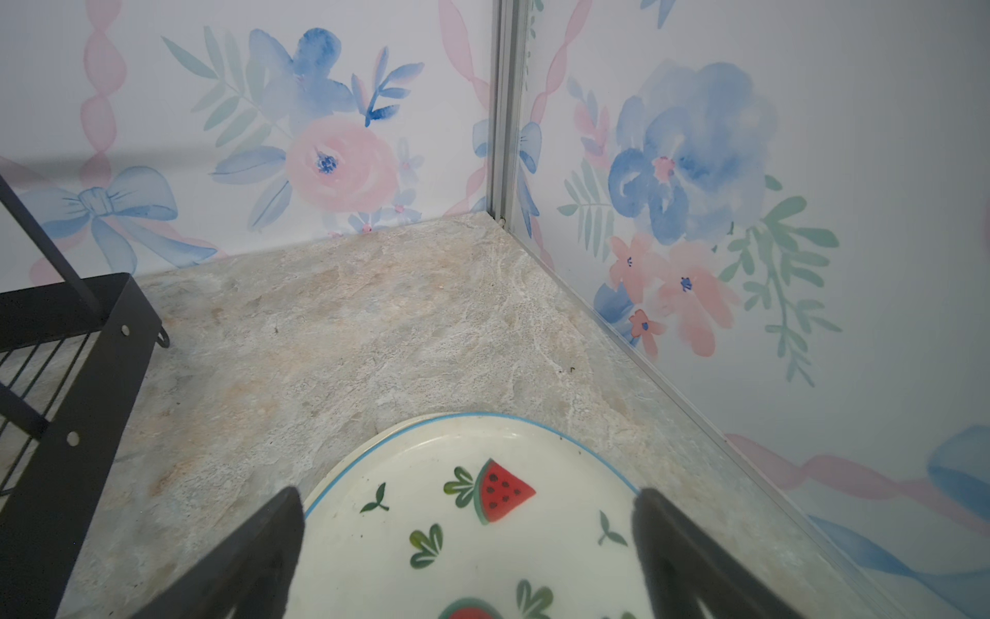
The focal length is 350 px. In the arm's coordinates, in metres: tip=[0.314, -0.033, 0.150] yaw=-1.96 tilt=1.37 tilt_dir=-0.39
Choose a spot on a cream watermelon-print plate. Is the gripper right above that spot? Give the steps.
Cream watermelon-print plate: pixel (465, 535)
Going straight down, the gripper lands: below the image
Error right in the image ≈ -0.001 m
Error up in the image ≈ 0.040 m
Image right, in the arm's axes = (cos(yaw), sin(yaw)) = (cos(-1.96), sin(-1.96)) = (-0.379, -0.925)
Image up, in the arm's axes = (-sin(yaw), cos(yaw)) = (0.925, -0.379)
Move = error right * image right + error up * image up = -0.001 * (-0.379, -0.925) + 0.040 * (0.925, -0.379) = (0.037, -0.014) m
Target = tip + move = (0.314, -0.033) + (0.037, -0.014) = (0.351, -0.047) m
Length of the move = sqrt(0.037^2 + (-0.014)^2) = 0.040 m
Lined up (within 0.02 m)? 0.040 >= 0.02, so no
